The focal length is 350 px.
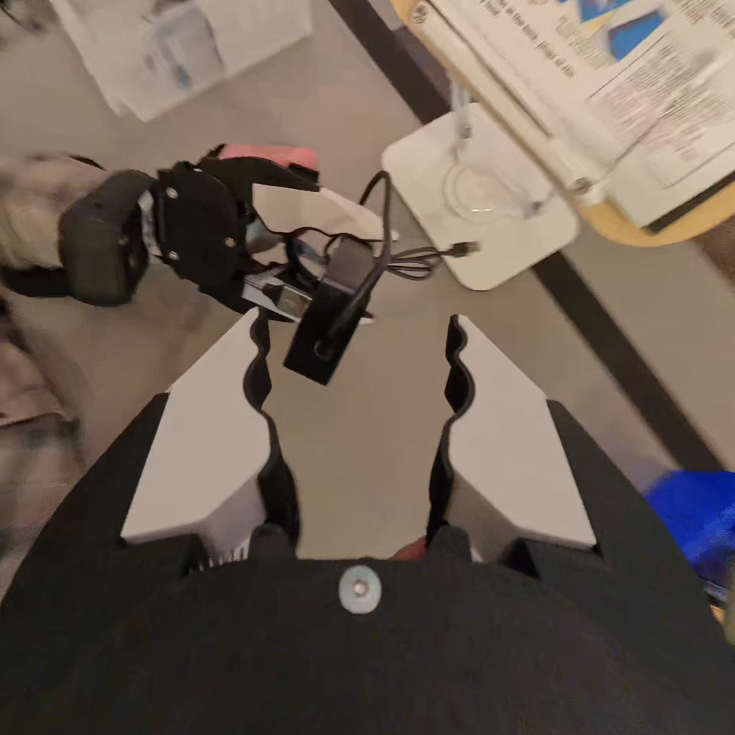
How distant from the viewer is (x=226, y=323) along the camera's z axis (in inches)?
16.65

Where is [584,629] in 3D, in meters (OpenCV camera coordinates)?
(0.028, 0.034, 0.049)

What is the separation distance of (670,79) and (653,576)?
0.31m

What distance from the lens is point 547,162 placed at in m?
0.26

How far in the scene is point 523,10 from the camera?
244 mm

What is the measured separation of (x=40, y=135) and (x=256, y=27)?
325 mm

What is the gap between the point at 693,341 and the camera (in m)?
0.42

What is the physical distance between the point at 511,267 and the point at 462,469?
0.41 m

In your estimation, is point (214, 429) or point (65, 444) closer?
point (214, 429)

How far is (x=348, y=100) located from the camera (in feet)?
1.49

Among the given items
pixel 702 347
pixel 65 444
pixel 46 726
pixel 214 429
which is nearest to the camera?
pixel 46 726

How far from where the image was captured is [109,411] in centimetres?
41.1

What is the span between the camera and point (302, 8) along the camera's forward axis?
1.391 feet

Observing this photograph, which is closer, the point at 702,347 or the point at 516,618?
the point at 516,618

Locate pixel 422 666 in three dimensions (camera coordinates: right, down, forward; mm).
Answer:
(6, 36, 45)

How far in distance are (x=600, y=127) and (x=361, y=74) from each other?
14.33 inches

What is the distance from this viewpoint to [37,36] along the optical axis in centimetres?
46.1

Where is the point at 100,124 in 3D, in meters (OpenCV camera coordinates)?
(-0.364, -0.332, 0.446)

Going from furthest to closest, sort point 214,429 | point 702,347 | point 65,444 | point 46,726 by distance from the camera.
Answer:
point 702,347 → point 65,444 → point 214,429 → point 46,726

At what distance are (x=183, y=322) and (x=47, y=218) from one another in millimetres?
157

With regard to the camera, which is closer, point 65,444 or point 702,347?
point 65,444

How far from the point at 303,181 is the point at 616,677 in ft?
0.74

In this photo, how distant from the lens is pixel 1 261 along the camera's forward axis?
37.4 centimetres
